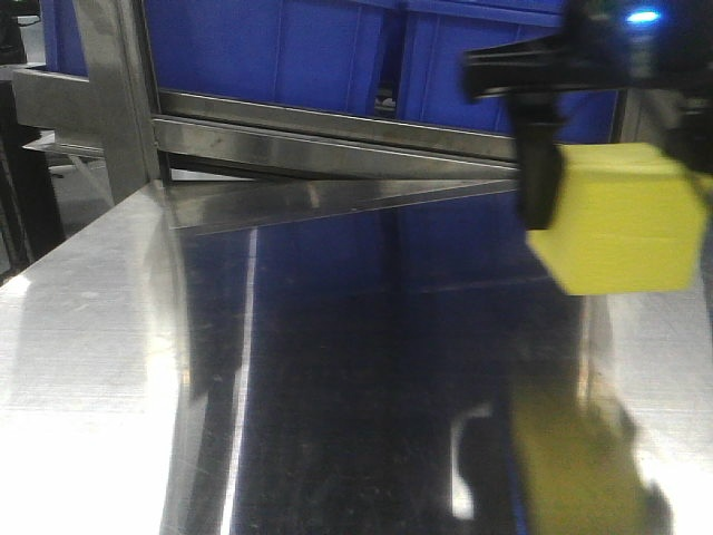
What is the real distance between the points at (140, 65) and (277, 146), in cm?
18.5
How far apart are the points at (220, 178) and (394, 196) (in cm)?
24.6
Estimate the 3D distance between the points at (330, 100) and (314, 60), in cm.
5.6
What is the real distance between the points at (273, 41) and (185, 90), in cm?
13.8
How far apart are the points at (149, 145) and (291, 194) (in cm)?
18.6
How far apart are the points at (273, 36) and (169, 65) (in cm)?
14.9
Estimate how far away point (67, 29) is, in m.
0.730
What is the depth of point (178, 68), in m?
0.747
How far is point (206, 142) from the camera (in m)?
0.685
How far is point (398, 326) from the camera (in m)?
0.365
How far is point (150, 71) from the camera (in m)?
0.683
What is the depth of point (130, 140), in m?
0.678
